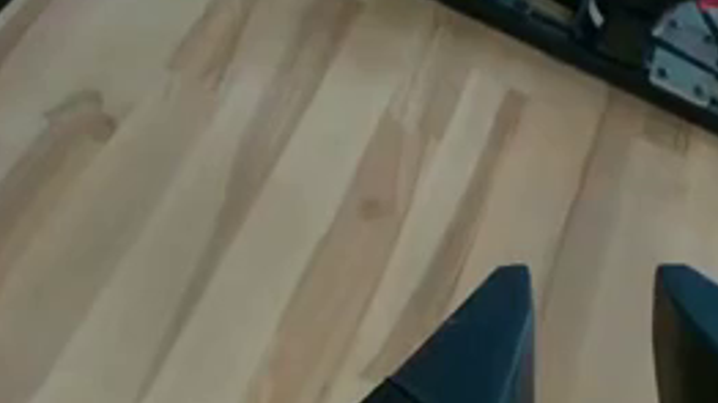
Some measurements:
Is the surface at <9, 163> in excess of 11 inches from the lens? Yes
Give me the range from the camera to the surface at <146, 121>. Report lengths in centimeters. 56.3 centimeters
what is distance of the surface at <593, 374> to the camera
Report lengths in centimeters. 53.7 centimeters
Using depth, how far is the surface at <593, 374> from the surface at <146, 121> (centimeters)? 30.9 centimeters
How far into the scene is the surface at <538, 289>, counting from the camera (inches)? 22.0 inches
